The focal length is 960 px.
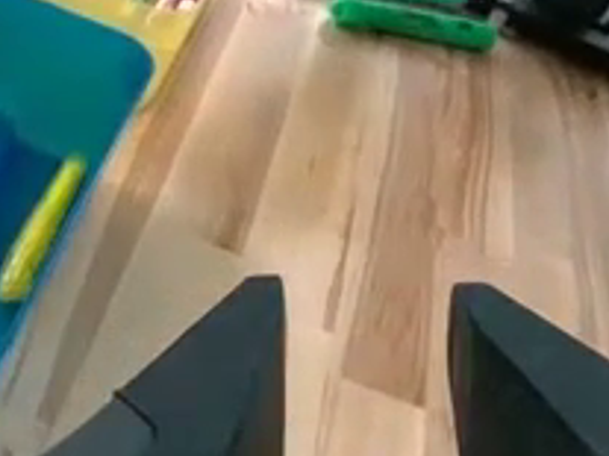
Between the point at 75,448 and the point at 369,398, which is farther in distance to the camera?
the point at 369,398

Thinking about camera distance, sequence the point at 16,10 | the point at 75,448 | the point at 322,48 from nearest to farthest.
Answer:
1. the point at 75,448
2. the point at 16,10
3. the point at 322,48

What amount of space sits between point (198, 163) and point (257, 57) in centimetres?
11.2

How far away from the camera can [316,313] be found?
1.347ft

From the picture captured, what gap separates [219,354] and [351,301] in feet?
1.12

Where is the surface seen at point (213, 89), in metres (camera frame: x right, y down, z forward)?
(-0.048, -0.073, 0.500)

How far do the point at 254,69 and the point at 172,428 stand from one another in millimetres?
471

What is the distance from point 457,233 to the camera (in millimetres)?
488

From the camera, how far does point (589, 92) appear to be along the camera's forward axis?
0.67 metres

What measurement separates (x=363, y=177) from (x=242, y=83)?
85mm

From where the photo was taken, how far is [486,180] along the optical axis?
21.11 inches

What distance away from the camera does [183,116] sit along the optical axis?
1.560 ft

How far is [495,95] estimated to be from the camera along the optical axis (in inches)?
24.11

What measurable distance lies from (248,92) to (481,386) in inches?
16.91

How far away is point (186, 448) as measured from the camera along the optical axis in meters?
0.07

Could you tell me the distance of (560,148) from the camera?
59.2cm

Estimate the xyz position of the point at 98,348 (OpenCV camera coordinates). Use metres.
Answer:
(-0.076, 0.044, 0.356)

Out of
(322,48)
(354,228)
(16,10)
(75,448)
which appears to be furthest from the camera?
(322,48)

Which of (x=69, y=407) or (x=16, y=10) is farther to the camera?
(x=16, y=10)

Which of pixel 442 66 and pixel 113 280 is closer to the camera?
pixel 113 280

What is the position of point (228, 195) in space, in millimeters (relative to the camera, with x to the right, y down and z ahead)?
(-36, -15, 445)

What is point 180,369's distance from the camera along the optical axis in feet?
0.27

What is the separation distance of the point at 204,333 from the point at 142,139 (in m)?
0.37
